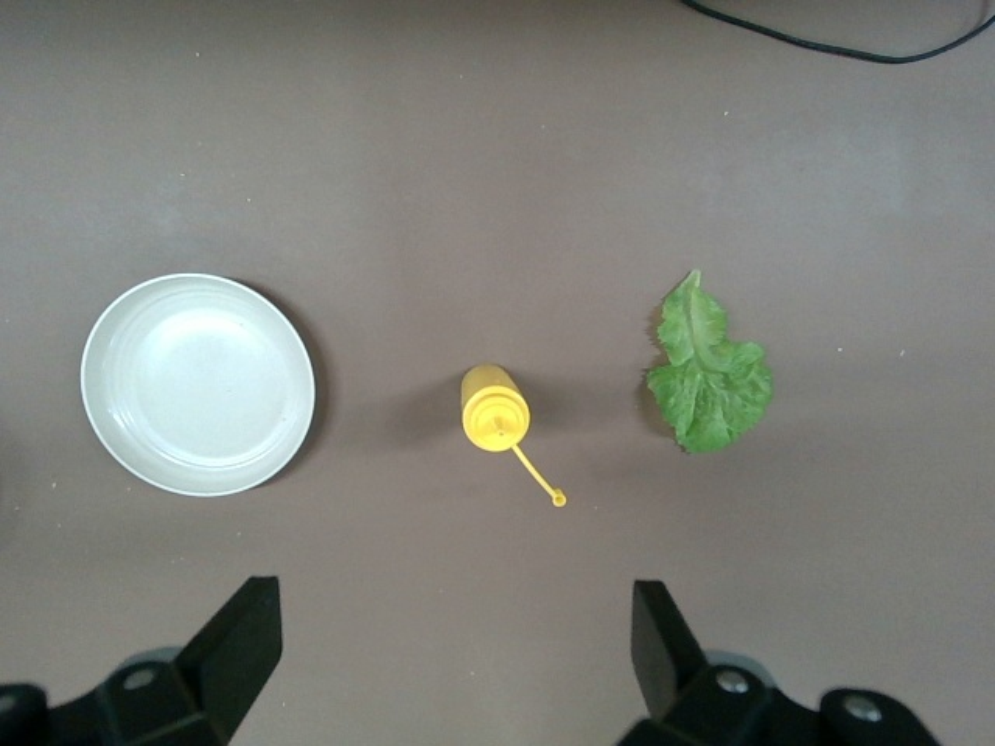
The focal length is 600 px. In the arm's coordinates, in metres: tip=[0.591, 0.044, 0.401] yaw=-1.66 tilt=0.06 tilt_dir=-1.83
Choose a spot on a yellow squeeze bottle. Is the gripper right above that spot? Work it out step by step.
Yellow squeeze bottle: at (495, 411)
Where the gripper would land: (461, 402)
Offset right in the picture ~ 0.023 m
Offset up in the picture ~ 0.003 m
Picture right, in the arm's axes = (cos(yaw), sin(yaw)) = (cos(-1.66), sin(-1.66)) = (-0.089, -0.996)
Picture up, in the arm's axes = (-sin(yaw), cos(yaw)) = (0.996, -0.089)
Move = offset right * picture right + offset up * picture up = 0.023 * (-0.089, -0.996) + 0.003 * (0.996, -0.089) = (0.001, -0.023) m
Goal = tip + move = (0.591, 0.044) + (0.001, -0.023) = (0.592, 0.021) m
Distance to move = sqrt(0.001**2 + (-0.023)**2) = 0.023 m
Lined up (within 0.02 m)? 0.023 >= 0.02, so no
